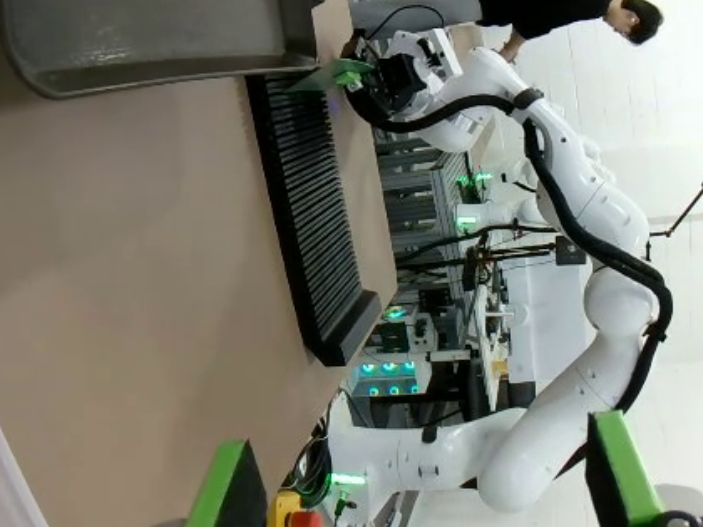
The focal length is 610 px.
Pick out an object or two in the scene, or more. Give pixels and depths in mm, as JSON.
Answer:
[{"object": "rack", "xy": [313, 209], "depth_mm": 752}]

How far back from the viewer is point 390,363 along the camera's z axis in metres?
2.974

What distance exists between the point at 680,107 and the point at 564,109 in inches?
33.22

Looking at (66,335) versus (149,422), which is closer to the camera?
(66,335)

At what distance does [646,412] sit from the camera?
3958mm

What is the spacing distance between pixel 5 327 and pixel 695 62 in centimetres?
438.9

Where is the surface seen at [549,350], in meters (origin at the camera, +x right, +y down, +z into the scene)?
(0.905, 0.401, 2.659)

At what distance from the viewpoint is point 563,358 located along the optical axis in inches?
104.29

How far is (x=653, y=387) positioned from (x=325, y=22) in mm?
4288

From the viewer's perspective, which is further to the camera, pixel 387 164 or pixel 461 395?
pixel 461 395

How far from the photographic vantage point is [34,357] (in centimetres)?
35.3

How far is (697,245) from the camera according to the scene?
4012 mm

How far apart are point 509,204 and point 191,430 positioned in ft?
8.193

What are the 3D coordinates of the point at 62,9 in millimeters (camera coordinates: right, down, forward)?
(-169, -145, 303)

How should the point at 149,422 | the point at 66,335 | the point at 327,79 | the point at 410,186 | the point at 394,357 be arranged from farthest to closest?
the point at 394,357 → the point at 410,186 → the point at 327,79 → the point at 149,422 → the point at 66,335

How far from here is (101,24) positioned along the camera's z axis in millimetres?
338

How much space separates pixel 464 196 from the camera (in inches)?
111.28

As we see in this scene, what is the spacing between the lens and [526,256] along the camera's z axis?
2537 mm
